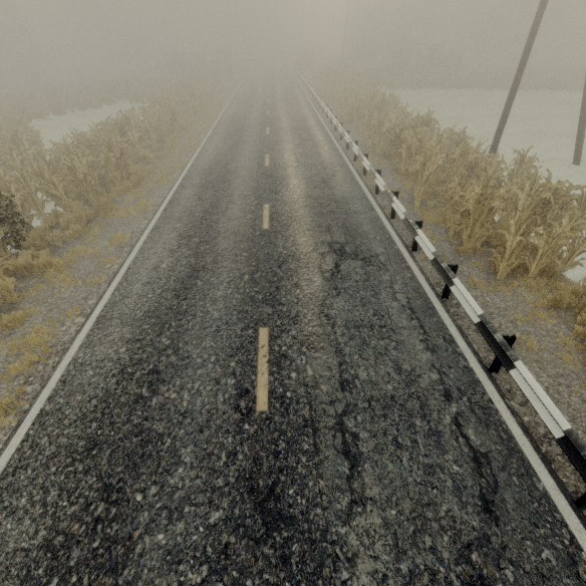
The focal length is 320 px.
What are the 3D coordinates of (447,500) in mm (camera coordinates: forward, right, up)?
(3842, 1870, -2505)

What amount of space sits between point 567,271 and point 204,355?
9.45 meters

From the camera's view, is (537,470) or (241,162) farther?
(241,162)

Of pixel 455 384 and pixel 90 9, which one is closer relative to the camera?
pixel 455 384

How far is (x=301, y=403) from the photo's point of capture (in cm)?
492

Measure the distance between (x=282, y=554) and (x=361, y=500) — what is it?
1065mm

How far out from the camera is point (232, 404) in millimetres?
4979

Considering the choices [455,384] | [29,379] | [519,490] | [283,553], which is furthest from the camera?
[29,379]

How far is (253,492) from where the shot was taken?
13.1 ft

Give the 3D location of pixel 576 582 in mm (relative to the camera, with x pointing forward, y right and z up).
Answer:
(3241, 2933, -2988)

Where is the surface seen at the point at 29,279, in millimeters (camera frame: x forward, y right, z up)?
(8501, -6767, 355)

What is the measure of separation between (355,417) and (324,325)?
77.1 inches

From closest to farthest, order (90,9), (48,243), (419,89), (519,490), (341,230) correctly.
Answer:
(519,490)
(341,230)
(48,243)
(419,89)
(90,9)

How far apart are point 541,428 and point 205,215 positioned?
982cm

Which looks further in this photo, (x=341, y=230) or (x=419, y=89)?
(x=419, y=89)

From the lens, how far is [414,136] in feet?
41.8

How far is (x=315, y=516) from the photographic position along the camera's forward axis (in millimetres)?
3771

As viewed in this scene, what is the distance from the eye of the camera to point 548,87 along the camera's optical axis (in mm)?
30547

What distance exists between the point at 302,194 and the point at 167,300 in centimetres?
642

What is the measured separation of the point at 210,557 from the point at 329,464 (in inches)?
65.3

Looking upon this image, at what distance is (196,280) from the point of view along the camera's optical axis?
7628 mm
